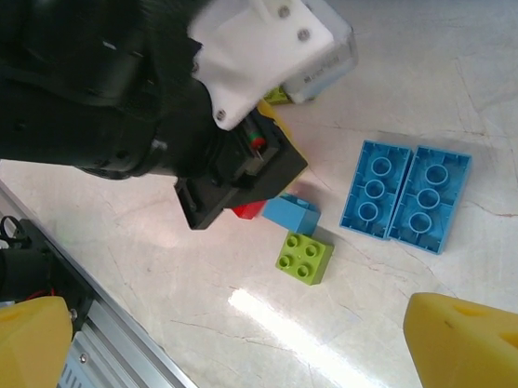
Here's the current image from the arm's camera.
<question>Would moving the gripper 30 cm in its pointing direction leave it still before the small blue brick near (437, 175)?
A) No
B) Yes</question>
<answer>A</answer>
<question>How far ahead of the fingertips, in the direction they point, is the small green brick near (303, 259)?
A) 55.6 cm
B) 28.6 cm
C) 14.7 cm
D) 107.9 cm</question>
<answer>C</answer>
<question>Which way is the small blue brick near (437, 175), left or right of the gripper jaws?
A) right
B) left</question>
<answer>A</answer>
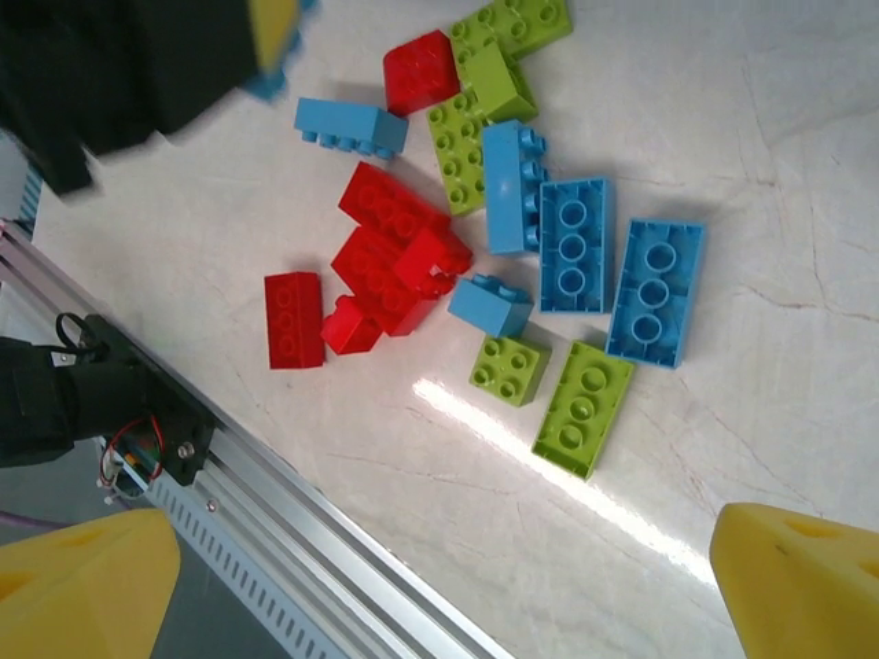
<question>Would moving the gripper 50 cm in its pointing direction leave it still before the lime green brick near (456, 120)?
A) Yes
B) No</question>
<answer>B</answer>
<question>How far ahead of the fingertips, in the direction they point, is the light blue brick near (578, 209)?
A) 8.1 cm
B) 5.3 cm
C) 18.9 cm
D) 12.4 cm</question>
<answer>C</answer>
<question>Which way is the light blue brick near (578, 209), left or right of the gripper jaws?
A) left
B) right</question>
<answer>B</answer>
